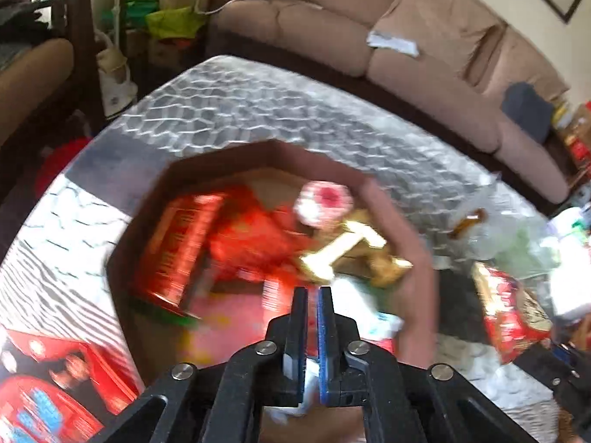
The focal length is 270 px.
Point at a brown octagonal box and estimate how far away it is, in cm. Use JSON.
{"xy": [417, 295], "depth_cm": 23.3}
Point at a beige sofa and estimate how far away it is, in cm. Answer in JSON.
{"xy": [358, 31], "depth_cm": 88.0}
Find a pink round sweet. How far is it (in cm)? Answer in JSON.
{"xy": [324, 203], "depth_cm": 24.5}
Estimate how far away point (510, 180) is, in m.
1.009
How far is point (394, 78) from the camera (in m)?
0.830
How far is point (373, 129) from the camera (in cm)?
44.3
